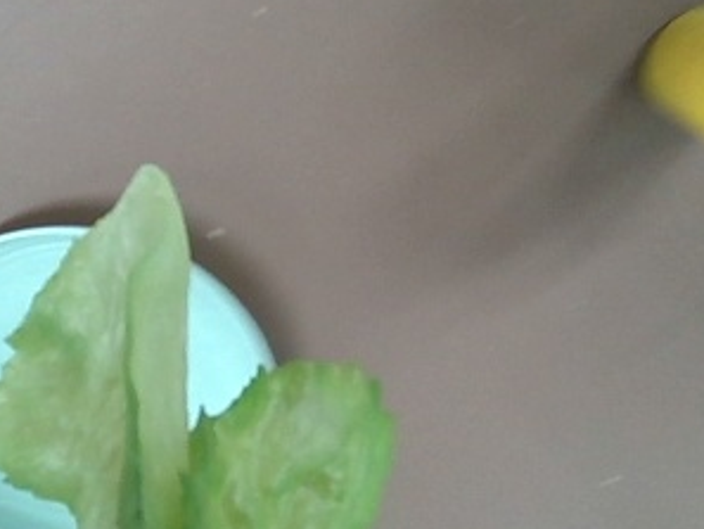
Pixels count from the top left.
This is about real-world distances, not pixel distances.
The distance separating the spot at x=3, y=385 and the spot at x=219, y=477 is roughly 3.9 cm.
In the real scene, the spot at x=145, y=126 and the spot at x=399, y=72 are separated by 11.7 cm, point to point.
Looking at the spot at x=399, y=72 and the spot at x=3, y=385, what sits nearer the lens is the spot at x=3, y=385.
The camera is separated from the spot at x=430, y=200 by 44.2 cm.
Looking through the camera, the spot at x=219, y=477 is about 15.0 cm away.
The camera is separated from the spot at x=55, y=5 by 39.0 cm.
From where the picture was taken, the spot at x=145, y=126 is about 41.6 cm away.
